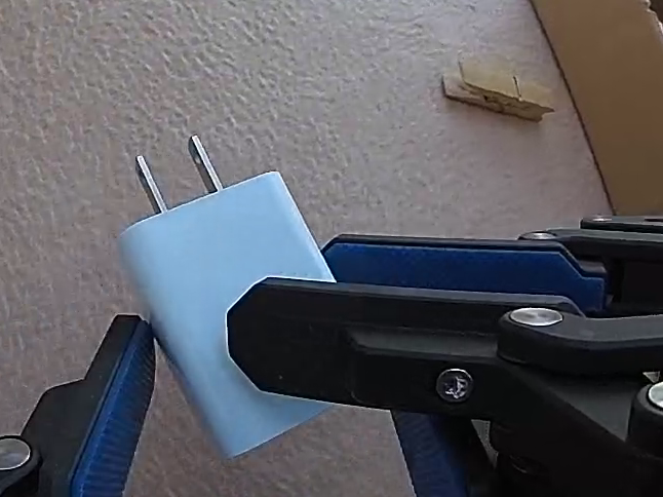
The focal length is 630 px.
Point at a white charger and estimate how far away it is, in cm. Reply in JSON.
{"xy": [195, 256], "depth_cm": 11.5}
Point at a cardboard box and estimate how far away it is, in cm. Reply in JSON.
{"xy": [646, 38], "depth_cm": 25.3}
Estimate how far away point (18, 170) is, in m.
0.165
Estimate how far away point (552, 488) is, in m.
0.066
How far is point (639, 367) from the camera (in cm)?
6.2
